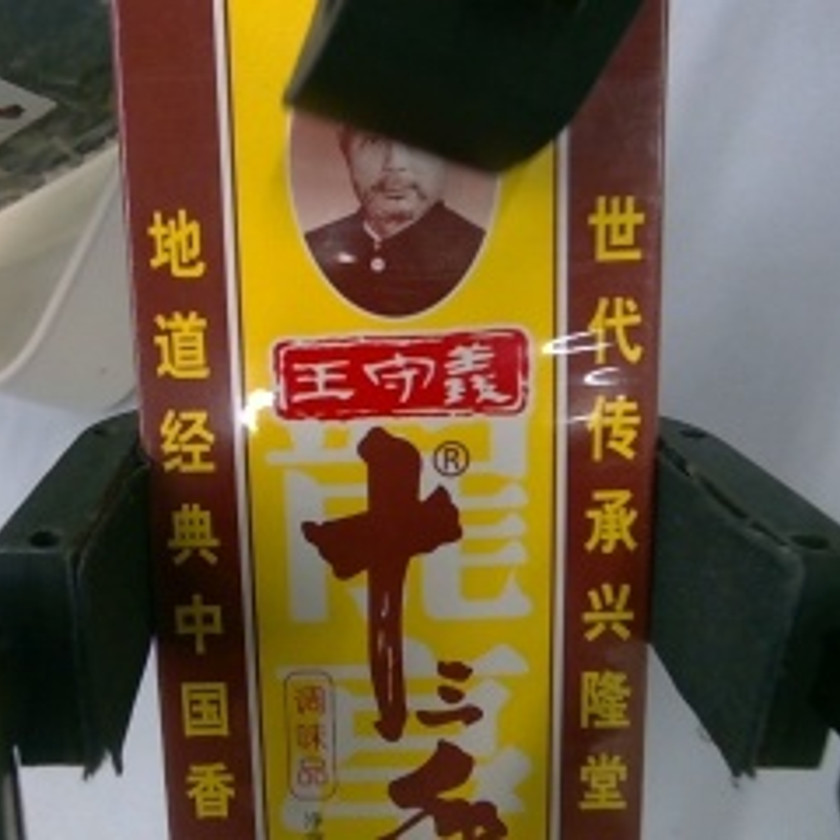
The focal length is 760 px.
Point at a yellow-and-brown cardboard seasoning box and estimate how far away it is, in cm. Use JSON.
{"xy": [397, 302], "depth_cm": 7.6}
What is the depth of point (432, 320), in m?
0.076
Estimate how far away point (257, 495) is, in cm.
8.0
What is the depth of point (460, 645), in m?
0.081
